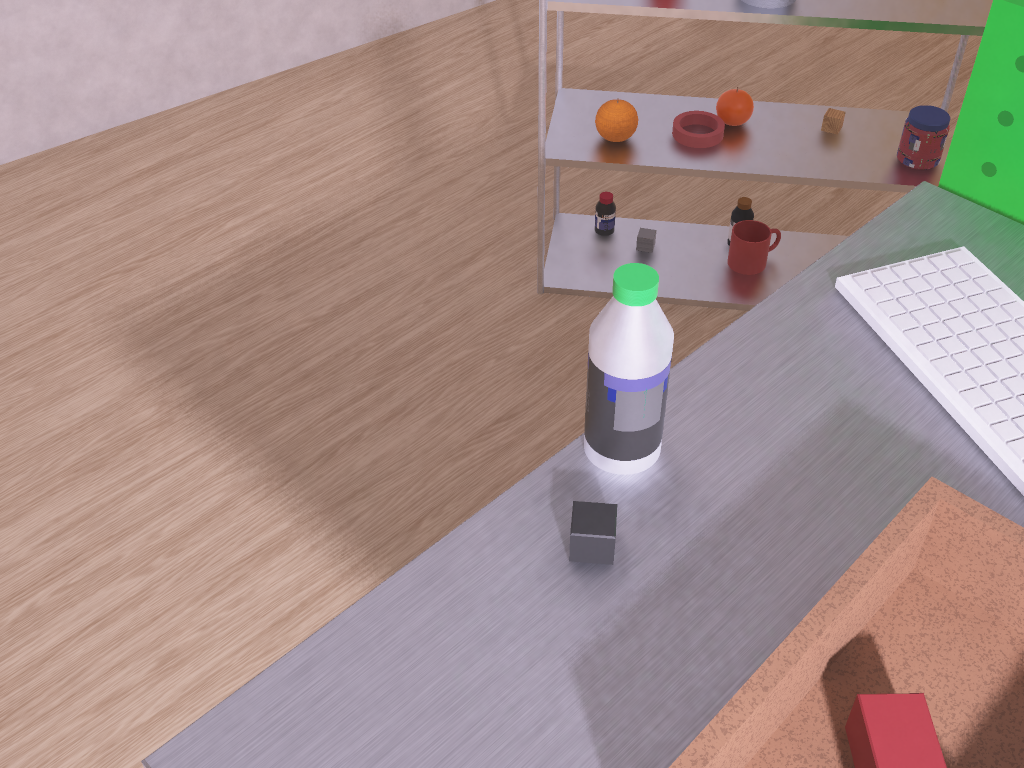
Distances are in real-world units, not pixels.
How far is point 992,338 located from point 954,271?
88 mm

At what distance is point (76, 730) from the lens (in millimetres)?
1686

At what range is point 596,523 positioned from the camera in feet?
2.506

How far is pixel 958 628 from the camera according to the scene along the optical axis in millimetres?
733

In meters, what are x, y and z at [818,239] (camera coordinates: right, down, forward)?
(0.683, -0.322, 2.524)

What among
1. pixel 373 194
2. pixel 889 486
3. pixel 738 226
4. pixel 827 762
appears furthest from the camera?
pixel 373 194

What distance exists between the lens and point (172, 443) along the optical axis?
2111 mm

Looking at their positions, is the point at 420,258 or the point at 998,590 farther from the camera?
the point at 420,258

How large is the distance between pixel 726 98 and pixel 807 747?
176.0 cm

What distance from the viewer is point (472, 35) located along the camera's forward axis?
328.3 cm

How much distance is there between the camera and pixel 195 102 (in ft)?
9.909

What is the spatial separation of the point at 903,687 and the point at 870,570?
0.085 meters

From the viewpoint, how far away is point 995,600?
28.77 inches

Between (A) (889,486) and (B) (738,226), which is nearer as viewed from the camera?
(A) (889,486)

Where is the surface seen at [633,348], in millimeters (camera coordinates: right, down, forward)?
(81, -24, 756)

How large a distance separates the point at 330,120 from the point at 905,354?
227.9cm

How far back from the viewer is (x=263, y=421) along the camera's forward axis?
84.68 inches
